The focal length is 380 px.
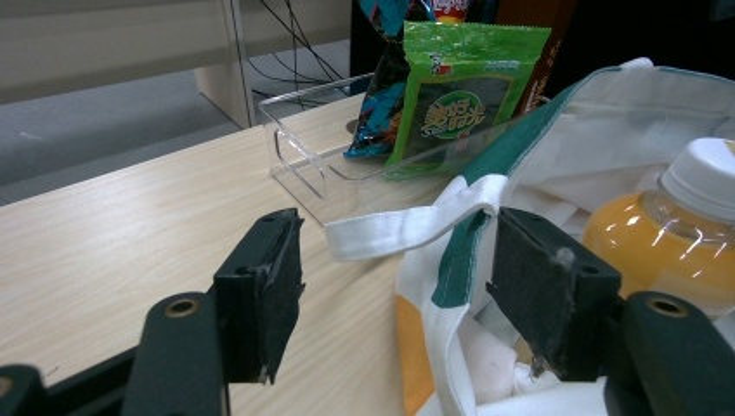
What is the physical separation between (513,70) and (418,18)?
3.60 inches

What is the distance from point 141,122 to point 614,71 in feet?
6.375

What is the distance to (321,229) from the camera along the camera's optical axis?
0.336m

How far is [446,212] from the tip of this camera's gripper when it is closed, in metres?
0.073

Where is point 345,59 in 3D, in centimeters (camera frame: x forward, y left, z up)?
(192.9, 11.2, 76.3)

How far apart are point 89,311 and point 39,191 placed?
1.438m

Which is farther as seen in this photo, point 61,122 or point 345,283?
point 61,122

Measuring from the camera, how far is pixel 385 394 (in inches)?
9.05

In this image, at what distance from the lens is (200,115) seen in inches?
71.49

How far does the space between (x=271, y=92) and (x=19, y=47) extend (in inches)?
41.30

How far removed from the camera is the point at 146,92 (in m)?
1.967

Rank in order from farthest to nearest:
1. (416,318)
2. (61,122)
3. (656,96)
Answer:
(61,122)
(656,96)
(416,318)

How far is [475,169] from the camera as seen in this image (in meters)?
0.233

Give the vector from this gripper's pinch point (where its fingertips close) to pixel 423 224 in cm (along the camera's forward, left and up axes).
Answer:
(7.7, -1.9, -0.1)

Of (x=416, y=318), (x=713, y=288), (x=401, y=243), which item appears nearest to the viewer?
(x=713, y=288)

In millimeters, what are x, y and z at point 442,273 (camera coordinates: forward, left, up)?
(187, -37, -32)

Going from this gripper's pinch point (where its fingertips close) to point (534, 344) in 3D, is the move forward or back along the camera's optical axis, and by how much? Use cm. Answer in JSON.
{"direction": "back", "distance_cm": 3.1}

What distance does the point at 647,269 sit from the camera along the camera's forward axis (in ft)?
0.478

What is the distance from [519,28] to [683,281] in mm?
228

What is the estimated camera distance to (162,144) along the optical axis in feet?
5.250

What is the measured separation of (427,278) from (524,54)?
0.686ft

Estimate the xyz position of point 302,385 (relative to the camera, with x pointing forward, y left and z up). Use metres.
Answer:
(0.230, 0.040, -0.109)

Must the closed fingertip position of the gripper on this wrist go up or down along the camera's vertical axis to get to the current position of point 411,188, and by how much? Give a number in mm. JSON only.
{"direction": "up", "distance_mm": 26}

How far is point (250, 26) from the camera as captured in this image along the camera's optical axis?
4.839ft

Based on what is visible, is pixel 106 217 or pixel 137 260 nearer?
pixel 137 260

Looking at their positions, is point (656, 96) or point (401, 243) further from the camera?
point (656, 96)

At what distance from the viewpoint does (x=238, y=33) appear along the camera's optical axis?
4.765ft
